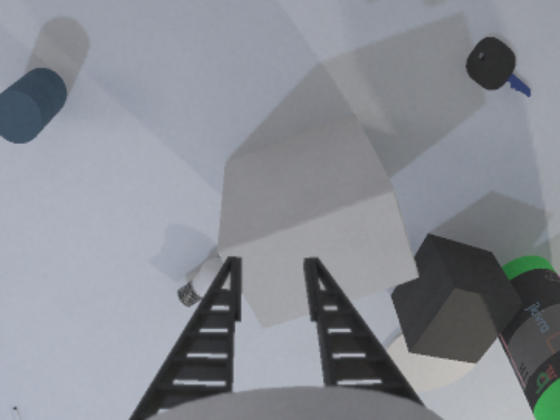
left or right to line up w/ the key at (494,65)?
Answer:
right
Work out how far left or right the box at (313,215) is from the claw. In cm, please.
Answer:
right 1.7 centimetres
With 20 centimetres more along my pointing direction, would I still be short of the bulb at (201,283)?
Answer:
no
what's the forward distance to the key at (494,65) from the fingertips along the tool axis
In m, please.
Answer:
0.105 metres
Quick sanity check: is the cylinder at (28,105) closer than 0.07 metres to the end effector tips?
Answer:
no
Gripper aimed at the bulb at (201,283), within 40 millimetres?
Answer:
no
